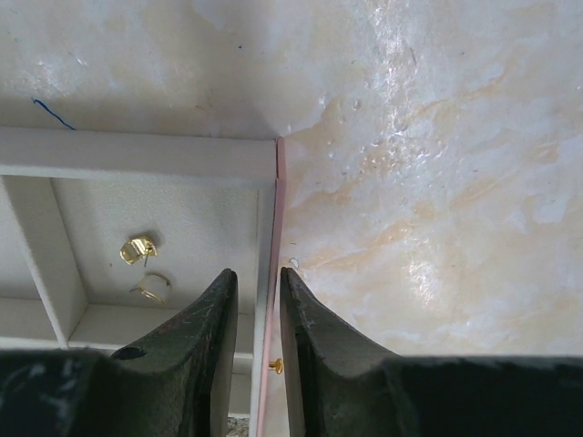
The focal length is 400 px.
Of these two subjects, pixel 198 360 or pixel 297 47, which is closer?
pixel 198 360

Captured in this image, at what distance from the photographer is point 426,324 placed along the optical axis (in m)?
0.20

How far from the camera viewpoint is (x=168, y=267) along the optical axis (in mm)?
170

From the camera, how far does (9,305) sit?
16.7 cm

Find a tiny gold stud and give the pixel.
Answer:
(276, 366)

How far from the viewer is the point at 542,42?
0.12 meters

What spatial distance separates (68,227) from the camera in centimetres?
15.5

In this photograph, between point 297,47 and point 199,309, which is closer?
point 199,309

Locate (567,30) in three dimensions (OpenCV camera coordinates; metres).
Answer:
(0.083, -0.057, 0.123)

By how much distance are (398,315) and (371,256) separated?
0.04 metres

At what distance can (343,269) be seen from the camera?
0.18 m

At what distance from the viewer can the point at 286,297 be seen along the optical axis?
0.418 ft

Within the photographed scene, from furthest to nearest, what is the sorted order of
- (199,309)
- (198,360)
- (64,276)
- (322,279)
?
(322,279) → (64,276) → (199,309) → (198,360)

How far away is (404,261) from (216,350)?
106 millimetres

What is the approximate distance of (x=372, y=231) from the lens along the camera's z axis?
0.539ft

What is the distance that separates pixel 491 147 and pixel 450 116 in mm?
21

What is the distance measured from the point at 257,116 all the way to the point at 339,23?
3.8 centimetres

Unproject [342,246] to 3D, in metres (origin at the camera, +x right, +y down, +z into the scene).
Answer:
(0.022, 0.012, 0.168)
